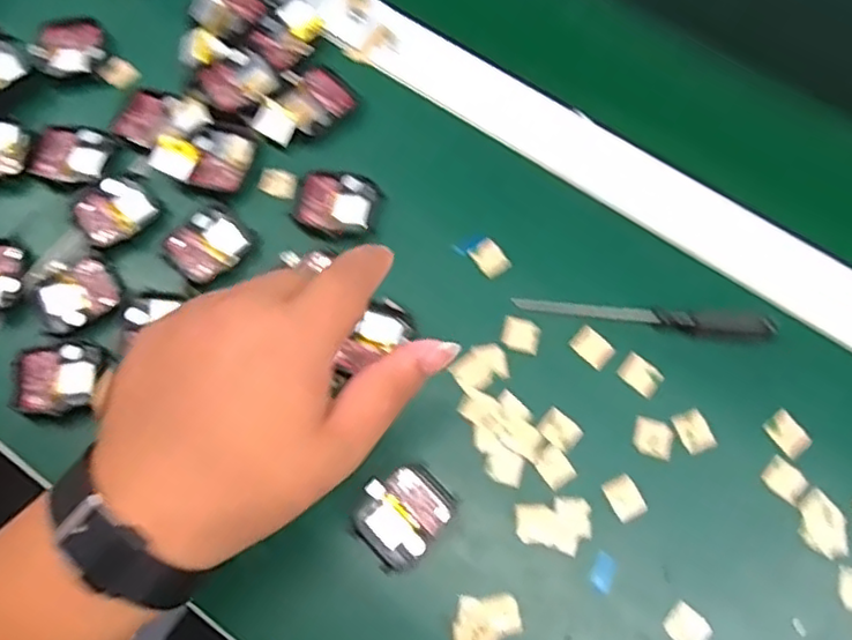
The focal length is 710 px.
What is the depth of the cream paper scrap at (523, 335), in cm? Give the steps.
Opposite edges: (501, 331), (539, 340)
True size ≈ 2.1 cm
Size in the image = √((539 - 501)² + (340 - 331)²) = 39 px
Distance = focal length · true size / size in the image = 710 · 2.1 / 39 = 38.2 cm
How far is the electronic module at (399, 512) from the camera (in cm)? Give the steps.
Opposite edges: (368, 546), (438, 480)
True size ≈ 4.7 cm
Size in the image = √((438 - 368)² + (546 - 480)²) = 96 px
Distance = focal length · true size / size in the image = 710 · 4.7 / 96 = 34.8 cm
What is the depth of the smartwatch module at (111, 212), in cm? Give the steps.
Opposite edges: (83, 233), (142, 185)
True size ≈ 4.3 cm
Size in the image = √((142 - 83)² + (233 - 185)²) = 76 px
Distance = focal length · true size / size in the image = 710 · 4.3 / 76 = 40.2 cm
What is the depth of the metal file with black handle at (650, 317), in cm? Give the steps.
Opposite edges: (522, 310), (774, 327)
True size ≈ 13.3 cm
Size in the image = √((774 - 522)² + (327 - 310)²) = 253 px
Distance = focal length · true size / size in the image = 710 · 13.3 / 253 = 37.3 cm
